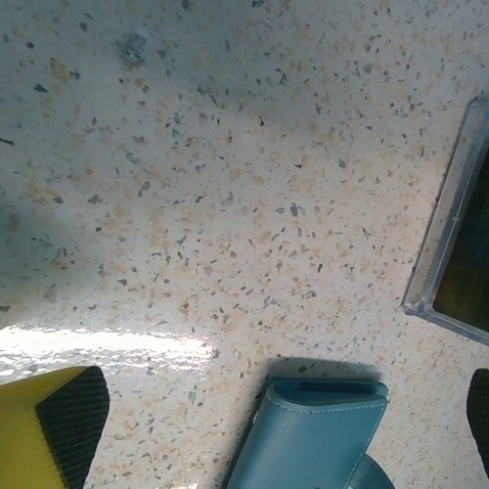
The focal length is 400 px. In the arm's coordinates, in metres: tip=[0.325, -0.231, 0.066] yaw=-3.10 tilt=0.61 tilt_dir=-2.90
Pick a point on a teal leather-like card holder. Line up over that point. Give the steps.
Teal leather-like card holder: pixel (314, 428)
Going straight down, the gripper lands at: (196, 296)
Gap right in the picture ≈ 0.040 m
Gap up in the picture ≈ -0.068 m
Picture right, in the arm's axes = (cos(yaw), sin(yaw)) = (cos(-3.10), sin(-3.10)) = (-0.999, -0.042)
Picture up, in the arm's axes = (-sin(yaw), cos(yaw)) = (0.042, -0.999)
Move = gap right × picture right + gap up × picture up = 0.040 × (-0.999, -0.042) + (-0.068) × (0.042, -0.999) = (-0.043, 0.066) m
Target = tip + move = (0.325, -0.231) + (-0.043, 0.066) = (0.282, -0.165) m
Distance to move = √((-0.043)² + 0.066²) = 0.079 m
Already lined up (within 0.02 m)? 0.079 ≥ 0.02, so no
